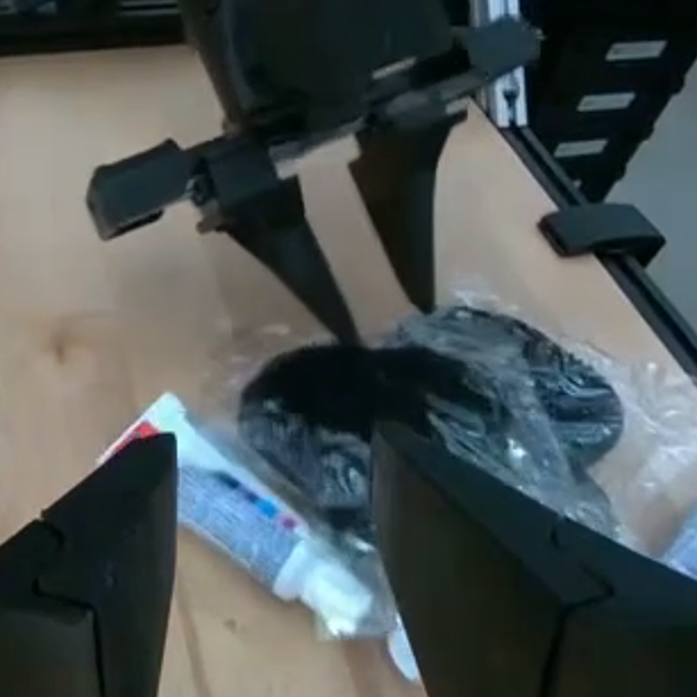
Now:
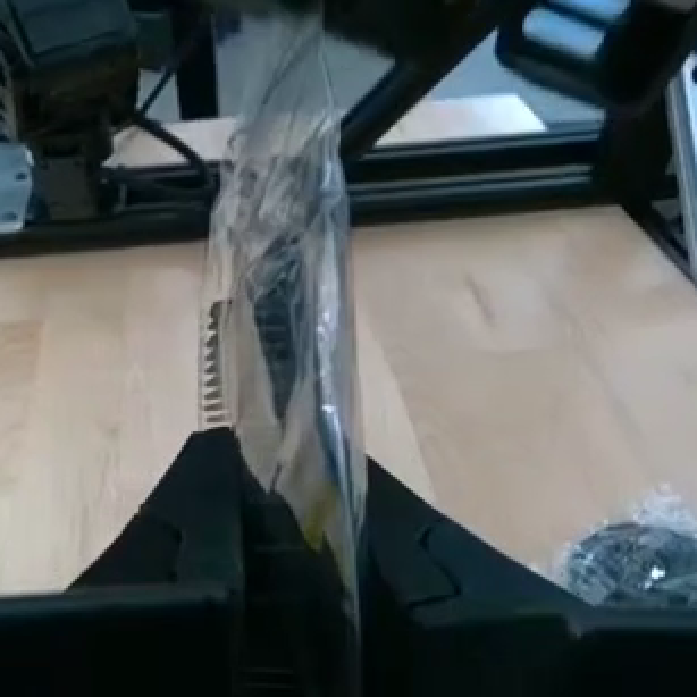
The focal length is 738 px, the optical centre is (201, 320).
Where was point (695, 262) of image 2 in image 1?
[482, 83]
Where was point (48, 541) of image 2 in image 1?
out of view
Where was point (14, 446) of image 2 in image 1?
out of view
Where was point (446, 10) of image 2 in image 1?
moved
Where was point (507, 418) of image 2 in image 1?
hidden
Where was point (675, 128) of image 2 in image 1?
out of view
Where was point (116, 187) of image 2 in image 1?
out of view
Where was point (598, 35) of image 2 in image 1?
out of view
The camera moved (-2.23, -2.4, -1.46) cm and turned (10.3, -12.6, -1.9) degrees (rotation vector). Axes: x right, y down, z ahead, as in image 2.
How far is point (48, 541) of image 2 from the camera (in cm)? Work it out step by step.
In image 1: out of view, so can't triangulate
Estimated depth ≈ 31.7 cm
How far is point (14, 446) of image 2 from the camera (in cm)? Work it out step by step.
In image 1: out of view, so can't triangulate
Estimated depth ≈ 36.0 cm
